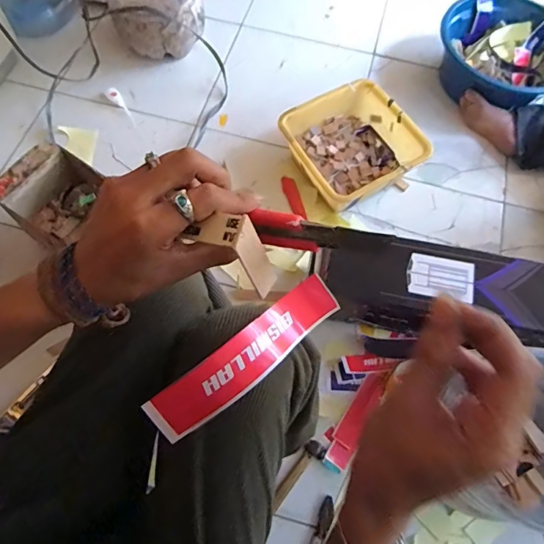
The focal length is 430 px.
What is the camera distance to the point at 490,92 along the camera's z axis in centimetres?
107.0

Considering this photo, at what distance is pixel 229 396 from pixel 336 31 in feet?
4.011

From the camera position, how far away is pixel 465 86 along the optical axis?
110.4 cm

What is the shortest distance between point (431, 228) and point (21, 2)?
1.214 meters

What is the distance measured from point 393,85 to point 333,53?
191 millimetres

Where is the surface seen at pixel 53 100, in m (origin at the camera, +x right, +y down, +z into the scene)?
(-0.556, -0.435, 1.099)

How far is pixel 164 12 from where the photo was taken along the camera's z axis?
41.13 inches

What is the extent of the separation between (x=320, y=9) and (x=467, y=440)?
1.374 meters

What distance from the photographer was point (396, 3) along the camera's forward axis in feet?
4.234

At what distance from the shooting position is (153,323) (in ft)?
1.336

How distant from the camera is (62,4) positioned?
3.818 ft

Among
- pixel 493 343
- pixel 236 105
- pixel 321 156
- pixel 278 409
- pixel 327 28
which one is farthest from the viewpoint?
pixel 327 28

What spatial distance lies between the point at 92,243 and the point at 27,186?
25.80 inches

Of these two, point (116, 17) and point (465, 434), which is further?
point (116, 17)

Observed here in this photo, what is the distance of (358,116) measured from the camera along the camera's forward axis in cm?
106.5

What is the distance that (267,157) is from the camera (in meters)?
1.086

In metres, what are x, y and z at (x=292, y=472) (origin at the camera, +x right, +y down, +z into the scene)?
(0.039, 0.370, 0.798)

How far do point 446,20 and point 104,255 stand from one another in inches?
45.86

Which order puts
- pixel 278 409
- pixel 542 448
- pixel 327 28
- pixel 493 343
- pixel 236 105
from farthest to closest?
pixel 327 28 → pixel 236 105 → pixel 542 448 → pixel 278 409 → pixel 493 343

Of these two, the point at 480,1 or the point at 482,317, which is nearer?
the point at 482,317

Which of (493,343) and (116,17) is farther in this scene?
(116,17)

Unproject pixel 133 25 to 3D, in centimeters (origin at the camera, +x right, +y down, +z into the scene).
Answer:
(-34.4, -61.1, 107.1)

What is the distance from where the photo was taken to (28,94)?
1119 millimetres
